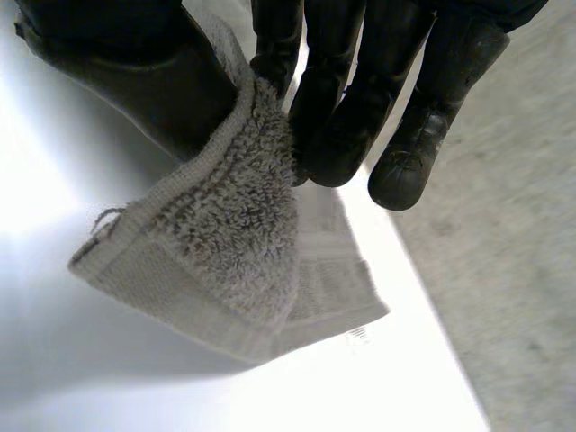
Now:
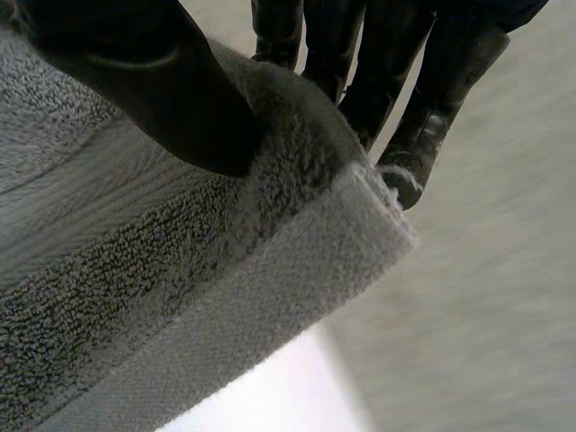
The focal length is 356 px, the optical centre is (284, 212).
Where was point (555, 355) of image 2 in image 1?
out of view
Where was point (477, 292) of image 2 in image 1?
out of view
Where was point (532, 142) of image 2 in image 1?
out of view
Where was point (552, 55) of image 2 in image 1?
out of view
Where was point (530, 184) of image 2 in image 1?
out of view
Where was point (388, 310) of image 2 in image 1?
[564, 335]
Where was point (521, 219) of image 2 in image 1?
out of view
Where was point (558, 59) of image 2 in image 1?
out of view
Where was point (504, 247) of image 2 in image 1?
out of view
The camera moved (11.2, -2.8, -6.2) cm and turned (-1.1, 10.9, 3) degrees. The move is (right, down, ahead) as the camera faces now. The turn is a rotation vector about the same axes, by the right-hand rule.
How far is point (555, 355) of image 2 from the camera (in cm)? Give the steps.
Same point in image 1: out of view, so can't triangulate
Estimated depth ≈ 49.9 cm
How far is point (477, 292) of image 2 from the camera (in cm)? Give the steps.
Same point in image 1: out of view, so can't triangulate
Estimated depth ≈ 53.9 cm
